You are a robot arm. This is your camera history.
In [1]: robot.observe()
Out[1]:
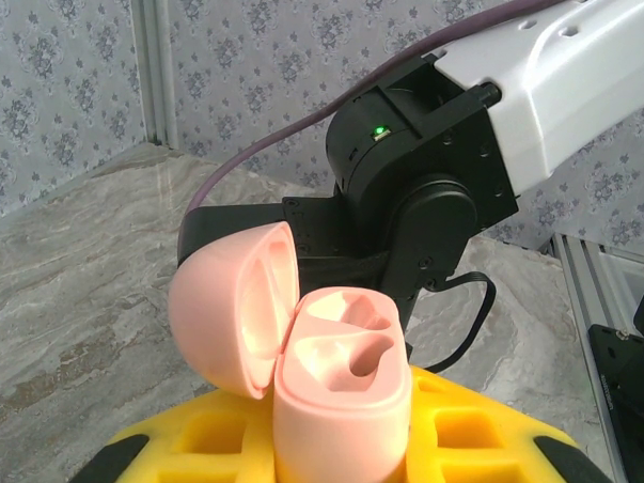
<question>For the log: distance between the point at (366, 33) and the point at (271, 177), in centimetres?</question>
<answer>26.3</answer>
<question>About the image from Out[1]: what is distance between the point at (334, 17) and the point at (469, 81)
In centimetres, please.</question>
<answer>53.1</answer>
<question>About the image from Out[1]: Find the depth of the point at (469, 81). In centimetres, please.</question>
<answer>15.1</answer>
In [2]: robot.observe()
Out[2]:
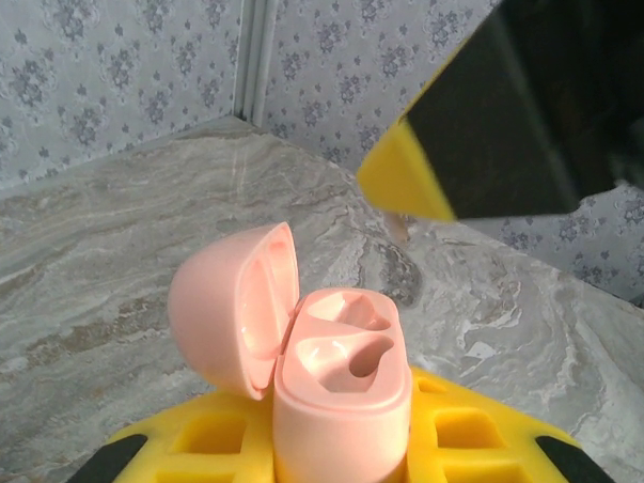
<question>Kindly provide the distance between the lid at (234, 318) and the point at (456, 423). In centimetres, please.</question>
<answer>4.2</answer>
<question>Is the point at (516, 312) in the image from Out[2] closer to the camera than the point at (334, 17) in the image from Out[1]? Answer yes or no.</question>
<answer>Yes.</answer>
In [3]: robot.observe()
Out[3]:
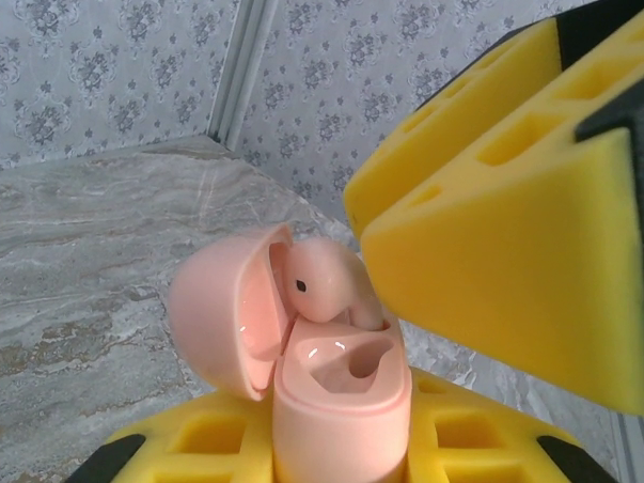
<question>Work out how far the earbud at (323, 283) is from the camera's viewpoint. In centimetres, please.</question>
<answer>7.4</answer>
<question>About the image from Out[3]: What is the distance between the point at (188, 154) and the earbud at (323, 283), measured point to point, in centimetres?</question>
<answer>61.8</answer>
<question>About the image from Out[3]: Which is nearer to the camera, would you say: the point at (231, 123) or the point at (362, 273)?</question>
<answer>point at (362, 273)</answer>
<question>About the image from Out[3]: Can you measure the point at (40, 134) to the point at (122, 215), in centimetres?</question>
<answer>14.9</answer>
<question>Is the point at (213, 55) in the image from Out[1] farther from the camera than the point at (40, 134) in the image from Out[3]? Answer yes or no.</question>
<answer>Yes.</answer>
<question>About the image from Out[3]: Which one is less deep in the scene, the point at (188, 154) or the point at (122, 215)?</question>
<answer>point at (122, 215)</answer>
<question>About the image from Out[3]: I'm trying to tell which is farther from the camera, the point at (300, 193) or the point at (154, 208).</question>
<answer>point at (300, 193)</answer>
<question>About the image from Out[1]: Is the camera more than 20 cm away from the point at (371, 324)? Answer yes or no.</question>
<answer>No.</answer>
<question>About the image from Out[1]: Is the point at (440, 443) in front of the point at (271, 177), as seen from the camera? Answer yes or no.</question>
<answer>Yes.</answer>
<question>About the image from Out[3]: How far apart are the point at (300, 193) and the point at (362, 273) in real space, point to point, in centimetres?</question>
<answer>69.1</answer>
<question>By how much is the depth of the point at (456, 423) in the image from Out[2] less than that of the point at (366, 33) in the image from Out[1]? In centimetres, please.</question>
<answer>53.4</answer>
